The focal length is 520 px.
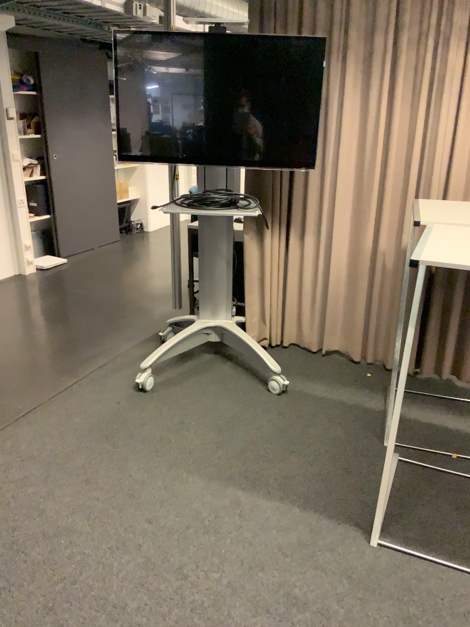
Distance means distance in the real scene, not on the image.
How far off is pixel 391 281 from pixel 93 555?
2210 mm

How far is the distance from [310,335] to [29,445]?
183 cm

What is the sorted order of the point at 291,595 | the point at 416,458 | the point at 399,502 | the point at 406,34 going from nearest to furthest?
the point at 291,595
the point at 399,502
the point at 416,458
the point at 406,34

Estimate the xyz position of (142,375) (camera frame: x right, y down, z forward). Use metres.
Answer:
(-0.52, 0.39, 2.97)

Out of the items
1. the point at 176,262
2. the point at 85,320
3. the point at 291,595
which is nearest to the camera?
the point at 291,595

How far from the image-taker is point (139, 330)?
12.5 feet

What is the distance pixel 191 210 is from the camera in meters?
2.84

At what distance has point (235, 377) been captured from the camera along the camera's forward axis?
125 inches

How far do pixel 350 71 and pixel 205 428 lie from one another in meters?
2.10

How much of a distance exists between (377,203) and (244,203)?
0.80m

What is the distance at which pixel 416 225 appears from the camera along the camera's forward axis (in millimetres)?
2111

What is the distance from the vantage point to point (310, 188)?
317 centimetres

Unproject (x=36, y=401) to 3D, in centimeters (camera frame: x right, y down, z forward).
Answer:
(-107, 52, 284)

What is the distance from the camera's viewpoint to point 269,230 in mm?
3299

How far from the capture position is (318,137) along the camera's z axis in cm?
306

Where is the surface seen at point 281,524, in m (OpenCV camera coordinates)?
(0.18, 0.84, 2.02)

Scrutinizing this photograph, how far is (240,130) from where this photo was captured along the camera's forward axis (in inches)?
110

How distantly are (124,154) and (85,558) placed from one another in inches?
77.6

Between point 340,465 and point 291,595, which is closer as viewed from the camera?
point 291,595

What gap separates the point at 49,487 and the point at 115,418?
56 centimetres

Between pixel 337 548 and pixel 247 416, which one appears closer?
pixel 337 548

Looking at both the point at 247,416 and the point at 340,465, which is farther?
the point at 247,416

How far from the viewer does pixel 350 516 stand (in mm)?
2062
